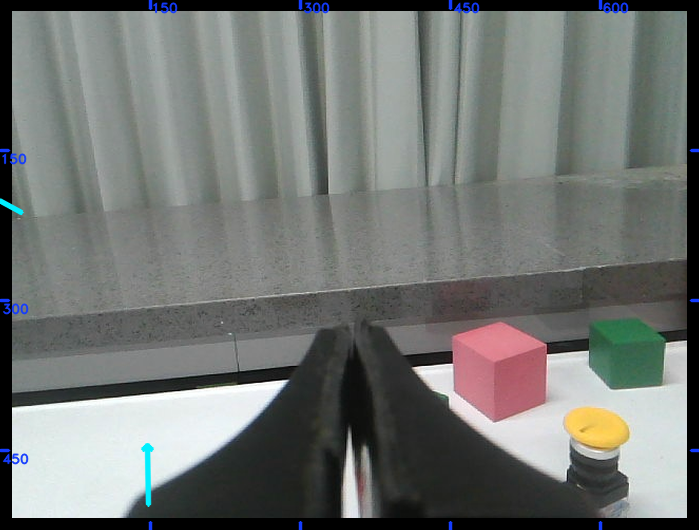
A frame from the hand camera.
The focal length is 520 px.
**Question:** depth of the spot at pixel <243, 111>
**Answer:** 1096mm

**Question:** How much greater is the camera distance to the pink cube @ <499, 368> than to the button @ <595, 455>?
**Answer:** 129mm

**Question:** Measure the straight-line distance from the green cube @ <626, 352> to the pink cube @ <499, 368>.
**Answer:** 132mm

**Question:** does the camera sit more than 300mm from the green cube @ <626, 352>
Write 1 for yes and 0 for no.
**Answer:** 1

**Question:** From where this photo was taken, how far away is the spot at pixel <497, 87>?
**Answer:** 1149mm

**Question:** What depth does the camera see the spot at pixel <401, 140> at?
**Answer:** 1128mm

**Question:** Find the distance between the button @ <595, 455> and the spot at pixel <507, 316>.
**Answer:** 241mm

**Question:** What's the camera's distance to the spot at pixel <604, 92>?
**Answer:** 1152mm

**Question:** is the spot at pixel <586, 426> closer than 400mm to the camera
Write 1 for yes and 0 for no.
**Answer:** 1

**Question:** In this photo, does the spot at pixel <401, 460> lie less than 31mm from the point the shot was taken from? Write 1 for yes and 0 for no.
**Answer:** 0

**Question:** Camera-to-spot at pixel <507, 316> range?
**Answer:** 553mm

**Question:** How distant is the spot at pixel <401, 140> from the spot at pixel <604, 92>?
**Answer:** 462mm

